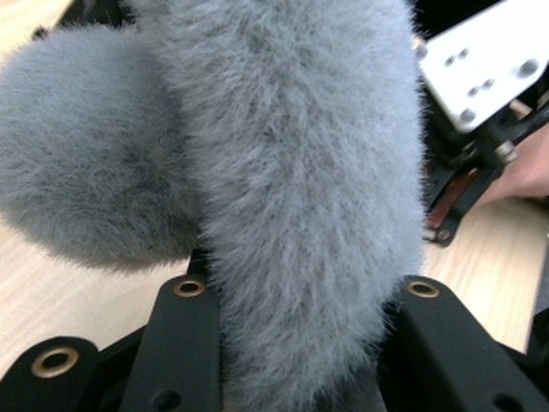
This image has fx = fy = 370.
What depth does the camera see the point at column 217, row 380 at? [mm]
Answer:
52 mm
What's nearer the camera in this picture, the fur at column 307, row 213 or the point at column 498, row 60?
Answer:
The fur at column 307, row 213
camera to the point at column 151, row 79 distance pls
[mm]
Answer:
80 mm
